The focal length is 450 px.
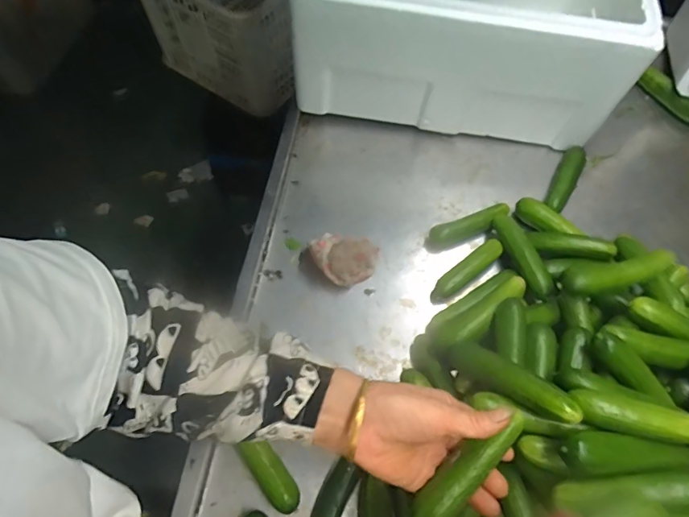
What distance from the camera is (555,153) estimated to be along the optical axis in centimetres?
69.7

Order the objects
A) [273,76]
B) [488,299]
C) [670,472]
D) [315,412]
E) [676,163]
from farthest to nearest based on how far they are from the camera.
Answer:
[273,76]
[676,163]
[488,299]
[670,472]
[315,412]

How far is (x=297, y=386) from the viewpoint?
1.101ft

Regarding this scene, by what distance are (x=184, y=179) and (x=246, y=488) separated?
4.301ft

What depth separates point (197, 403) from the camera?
1.132ft

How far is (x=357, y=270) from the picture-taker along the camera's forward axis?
56.7 centimetres

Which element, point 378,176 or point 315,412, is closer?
point 315,412

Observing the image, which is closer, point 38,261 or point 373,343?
point 38,261

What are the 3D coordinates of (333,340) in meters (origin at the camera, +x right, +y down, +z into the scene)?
(-0.013, 0.099, 0.548)

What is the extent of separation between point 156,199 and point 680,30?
1417 millimetres

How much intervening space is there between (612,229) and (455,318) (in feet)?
0.94

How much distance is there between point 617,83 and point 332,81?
370 millimetres

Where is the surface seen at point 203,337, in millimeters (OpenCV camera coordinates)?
(-108, 61, 348)

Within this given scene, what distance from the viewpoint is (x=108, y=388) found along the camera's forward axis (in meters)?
0.32

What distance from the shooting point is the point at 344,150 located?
2.297ft

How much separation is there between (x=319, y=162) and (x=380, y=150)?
0.10m

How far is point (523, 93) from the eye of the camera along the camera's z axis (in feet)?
2.07

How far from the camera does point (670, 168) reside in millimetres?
669

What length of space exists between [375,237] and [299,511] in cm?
34.6

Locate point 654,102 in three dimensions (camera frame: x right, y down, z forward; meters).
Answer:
(0.512, -0.257, 0.749)

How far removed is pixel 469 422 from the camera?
13.07 inches

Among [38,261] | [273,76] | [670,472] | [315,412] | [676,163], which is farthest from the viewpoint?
[273,76]

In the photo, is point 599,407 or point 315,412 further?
point 599,407
